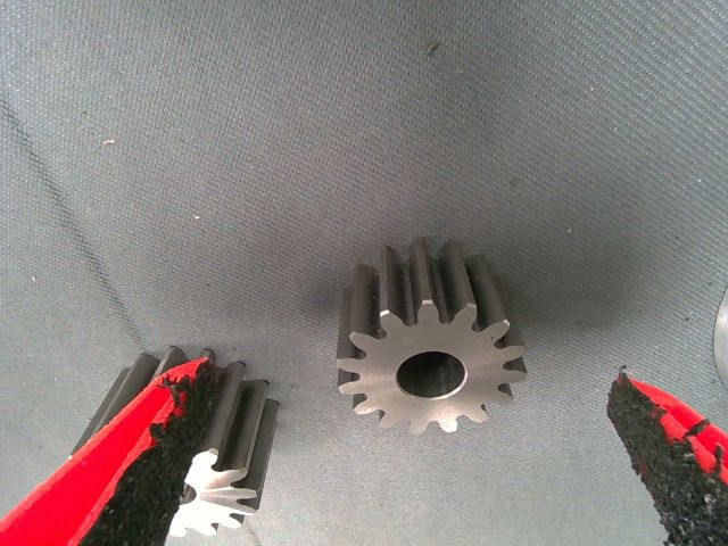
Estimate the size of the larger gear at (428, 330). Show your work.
Real size ≈ 4.4 cm
Opposite edges: (420, 239), (436, 421)
Apparent size = sqrt((436 - 420)^2 + (421 - 239)^2) = 183 px
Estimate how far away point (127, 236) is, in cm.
10.6
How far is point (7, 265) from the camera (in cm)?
11.1
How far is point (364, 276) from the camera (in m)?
0.108
